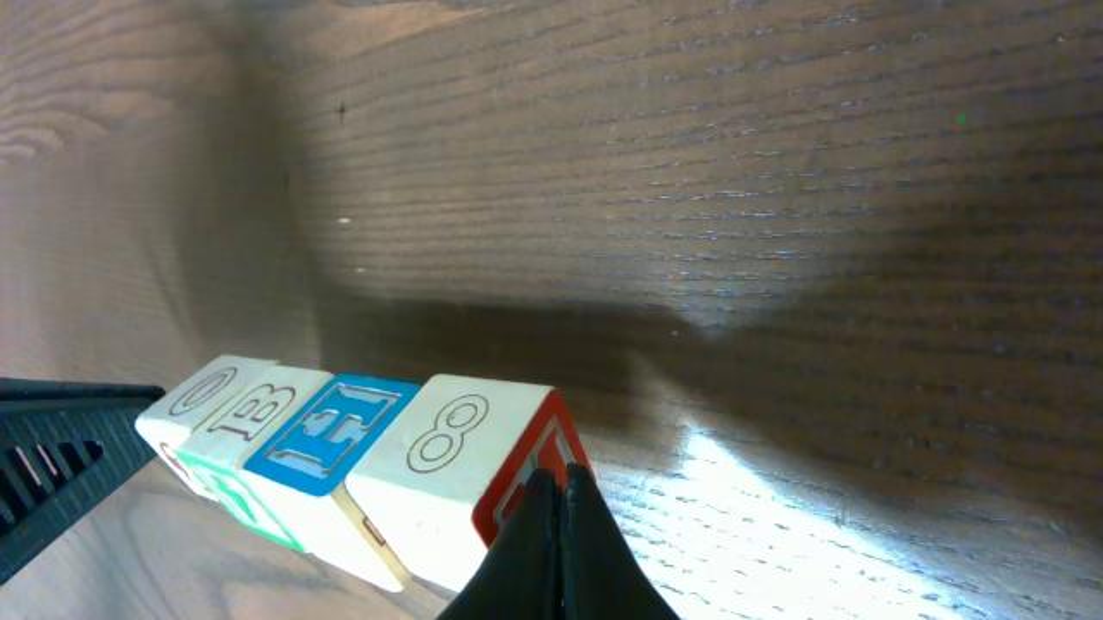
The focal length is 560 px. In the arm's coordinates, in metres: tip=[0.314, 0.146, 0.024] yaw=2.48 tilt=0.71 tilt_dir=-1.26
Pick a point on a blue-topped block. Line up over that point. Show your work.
Blue-topped block: at (304, 458)
Spot straight below the gripper: (638, 460)
Offset right in the picture ≈ -0.049 m
Offset up in the picture ≈ 0.004 m
Picture right, in the arm's axes = (cos(yaw), sin(yaw)) = (cos(2.48), sin(2.48)) = (-0.789, 0.614)
Picture up, in the arm's axes = (-sin(yaw), cos(yaw)) = (-0.614, -0.789)
Move = offset right * picture right + offset up * picture up = -0.049 * (-0.789, 0.614) + 0.004 * (-0.614, -0.789) = (0.036, -0.033) m
Target = tip + move = (0.314, 0.146) + (0.036, -0.033) = (0.350, 0.113) m
Length of the move = sqrt(0.036^2 + (-0.033)^2) = 0.049 m
Lined up already (within 0.02 m)? 0.049 >= 0.02, so no
